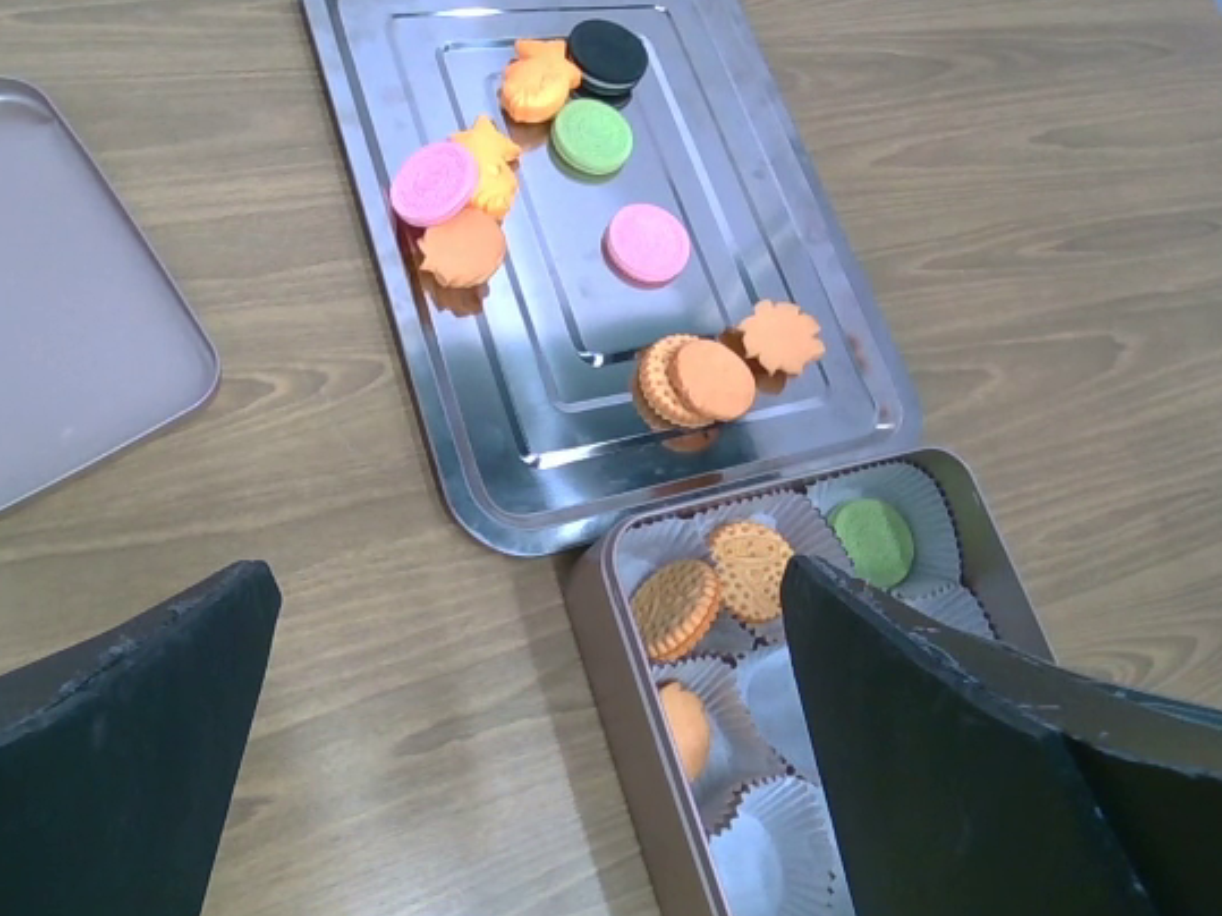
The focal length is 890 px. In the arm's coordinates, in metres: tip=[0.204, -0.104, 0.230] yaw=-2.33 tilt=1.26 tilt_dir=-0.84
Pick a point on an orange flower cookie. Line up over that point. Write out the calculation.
Orange flower cookie: at (540, 82)
Where the gripper would land: (394, 720)
Offset right in the picture ≈ 0.058 m
Offset up in the picture ≈ 0.324 m
Picture right, in the arm's axes = (cos(yaw), sin(yaw)) = (cos(-2.33), sin(-2.33)) = (-0.688, -0.725)
Picture up, in the arm's axes = (-sin(yaw), cos(yaw)) = (0.725, -0.688)
Move = offset right × picture right + offset up × picture up = 0.058 × (-0.688, -0.725) + 0.324 × (0.725, -0.688) = (0.195, -0.265) m
New position = tip + move = (0.204, -0.104) + (0.195, -0.265) = (0.399, -0.369) m
Distance to move = √(0.195² + (-0.265)²) = 0.329 m
Already lined up (within 0.02 m)? 0.329 ≥ 0.02, so no
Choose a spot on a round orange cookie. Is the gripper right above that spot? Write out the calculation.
Round orange cookie: at (751, 554)
Where the gripper would land: (394, 720)
Offset right in the picture ≈ 0.158 m
Offset up in the picture ≈ 0.075 m
Picture right, in the arm's axes = (cos(yaw), sin(yaw)) = (cos(-2.33), sin(-2.33)) = (-0.688, -0.725)
Picture up, in the arm's axes = (-sin(yaw), cos(yaw)) = (0.725, -0.688)
Move = offset right × picture right + offset up × picture up = 0.158 × (-0.688, -0.725) + 0.075 × (0.725, -0.688) = (-0.054, -0.166) m
New position = tip + move = (0.204, -0.104) + (-0.054, -0.166) = (0.150, -0.270) m
Distance to move = √((-0.054)² + (-0.166)²) = 0.175 m
Lined up (within 0.02 m)? 0.175 ≥ 0.02, so no
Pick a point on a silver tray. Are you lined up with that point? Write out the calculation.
Silver tray: at (545, 456)
Where the gripper would land: (394, 720)
Offset right in the picture ≈ 0.063 m
Offset up in the picture ≈ 0.119 m
Picture right, in the arm's axes = (cos(yaw), sin(yaw)) = (cos(-2.33), sin(-2.33)) = (-0.688, -0.725)
Picture up, in the arm's axes = (-sin(yaw), cos(yaw)) = (0.725, -0.688)
Move = offset right × picture right + offset up × picture up = 0.063 × (-0.688, -0.725) + 0.119 × (0.725, -0.688) = (0.043, -0.128) m
New position = tip + move = (0.204, -0.104) + (0.043, -0.128) = (0.247, -0.232) m
Distance to move = √(0.043² + (-0.128)²) = 0.135 m
Lined up (within 0.02 m)? 0.135 ≥ 0.02, so no
